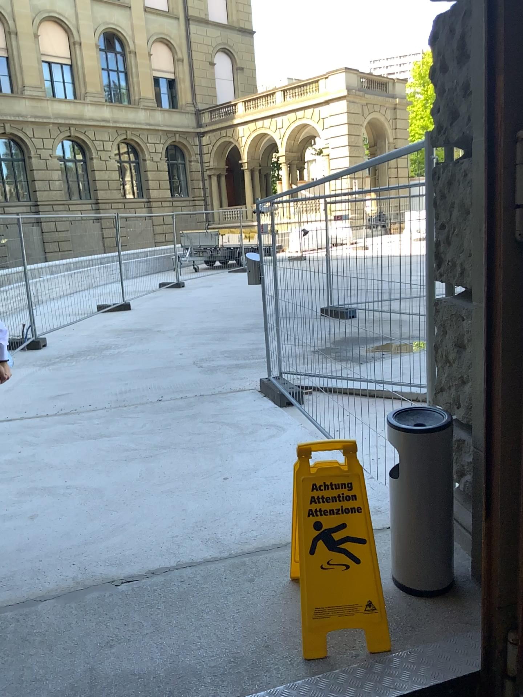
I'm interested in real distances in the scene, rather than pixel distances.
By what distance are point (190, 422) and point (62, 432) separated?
3.45ft

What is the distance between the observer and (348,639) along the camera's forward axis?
1.84m

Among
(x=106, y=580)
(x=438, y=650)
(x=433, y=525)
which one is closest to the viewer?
(x=438, y=650)

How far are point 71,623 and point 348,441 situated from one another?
1.16m

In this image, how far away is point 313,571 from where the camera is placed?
1.83 meters

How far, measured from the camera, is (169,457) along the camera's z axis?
3820 millimetres

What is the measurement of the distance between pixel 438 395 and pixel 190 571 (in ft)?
4.10

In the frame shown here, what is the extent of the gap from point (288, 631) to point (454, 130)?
172 cm

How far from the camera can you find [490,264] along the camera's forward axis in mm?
1400

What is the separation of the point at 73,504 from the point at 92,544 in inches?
23.2

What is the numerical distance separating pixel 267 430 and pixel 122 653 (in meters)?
2.49

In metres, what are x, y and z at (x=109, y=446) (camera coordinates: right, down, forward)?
(-1.11, 0.77, 4.23)

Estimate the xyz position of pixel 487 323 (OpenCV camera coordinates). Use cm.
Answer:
(56, -4, 142)

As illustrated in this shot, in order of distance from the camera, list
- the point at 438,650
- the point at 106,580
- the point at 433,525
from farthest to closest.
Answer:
the point at 106,580 > the point at 433,525 > the point at 438,650

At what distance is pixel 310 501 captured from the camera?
1.88 metres

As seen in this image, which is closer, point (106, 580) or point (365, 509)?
point (365, 509)

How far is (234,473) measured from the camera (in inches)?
133

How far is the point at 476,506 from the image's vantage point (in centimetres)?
159

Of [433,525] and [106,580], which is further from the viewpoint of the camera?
[106,580]

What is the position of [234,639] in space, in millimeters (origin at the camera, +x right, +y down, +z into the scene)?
(-84, 970, 1878)

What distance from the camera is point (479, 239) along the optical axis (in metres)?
1.49

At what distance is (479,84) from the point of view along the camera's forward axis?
4.59ft
